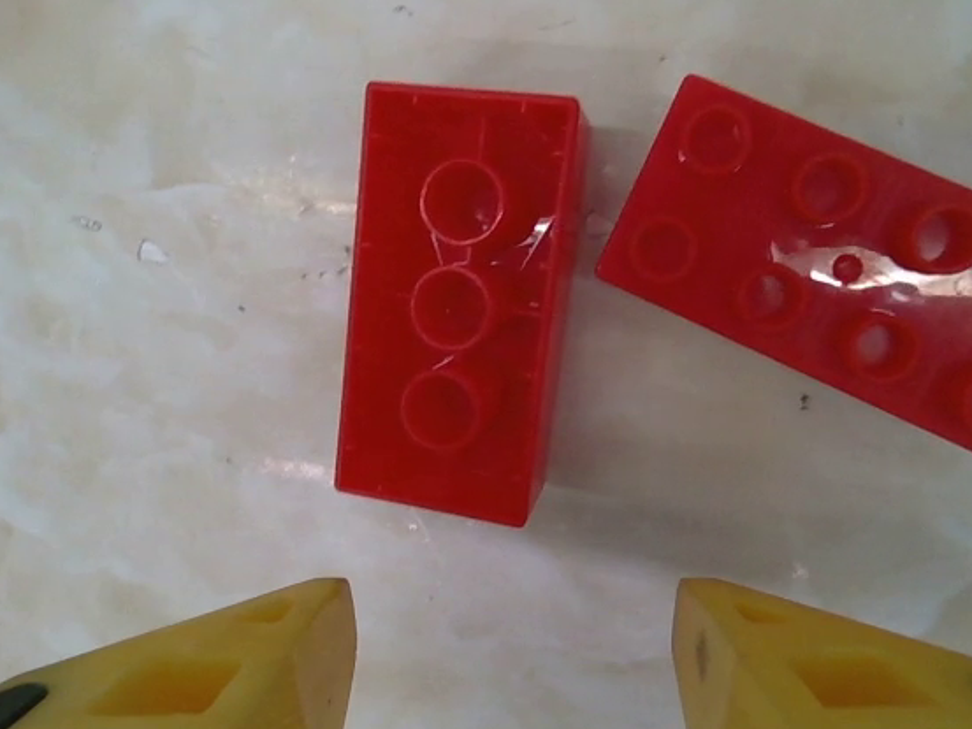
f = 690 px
[INFO] the wider eight-stud brick at pixel (844, 266) relative to gripper: Right by 45 mm, up by 42 mm and forward by 21 mm.
[INFO] the narrow brick at pixel (459, 324) height off gripper centerline, wrist view: Up by 31 mm.
[INFO] the narrow brick at pixel (459, 324) forward distance from tips along the tool axis: 27 mm.
[INFO] lateral move to align with the narrow brick at pixel (459, 324): Left by 8 mm.
